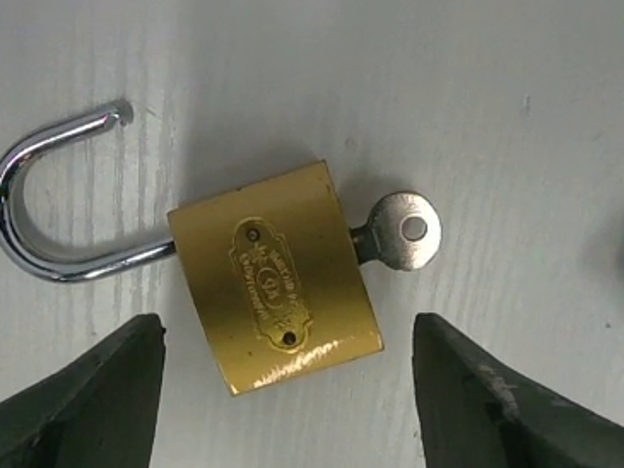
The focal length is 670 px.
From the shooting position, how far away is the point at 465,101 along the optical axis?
6.37 inches

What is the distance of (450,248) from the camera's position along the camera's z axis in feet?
0.556

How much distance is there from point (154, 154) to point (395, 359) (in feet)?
0.265

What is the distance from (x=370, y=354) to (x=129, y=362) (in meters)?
0.061

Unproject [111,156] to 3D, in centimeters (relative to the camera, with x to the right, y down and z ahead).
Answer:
(-4.9, -1.9, 16.1)

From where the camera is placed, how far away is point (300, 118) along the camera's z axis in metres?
0.161

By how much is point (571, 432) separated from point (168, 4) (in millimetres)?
124

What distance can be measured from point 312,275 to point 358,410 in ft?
0.158

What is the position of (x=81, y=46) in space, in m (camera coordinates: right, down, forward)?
(-0.054, -0.044, 0.156)

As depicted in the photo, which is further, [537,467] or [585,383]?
[585,383]

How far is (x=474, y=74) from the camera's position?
160mm

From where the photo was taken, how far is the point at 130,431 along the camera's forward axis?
11.8 centimetres

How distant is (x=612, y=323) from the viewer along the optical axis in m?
0.176

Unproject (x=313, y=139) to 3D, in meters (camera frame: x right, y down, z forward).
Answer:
(0.000, -0.023, 0.162)

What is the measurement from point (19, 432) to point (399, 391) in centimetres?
11.3

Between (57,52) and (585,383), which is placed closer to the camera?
(57,52)

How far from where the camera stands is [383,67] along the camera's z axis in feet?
0.523

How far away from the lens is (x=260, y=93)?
0.523 ft

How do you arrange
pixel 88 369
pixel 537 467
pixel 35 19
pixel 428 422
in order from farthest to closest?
pixel 35 19 → pixel 428 422 → pixel 88 369 → pixel 537 467

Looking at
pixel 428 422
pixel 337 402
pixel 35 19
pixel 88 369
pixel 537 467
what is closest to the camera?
pixel 537 467

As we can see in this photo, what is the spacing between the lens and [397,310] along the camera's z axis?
0.566 ft

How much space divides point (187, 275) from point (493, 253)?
0.077m
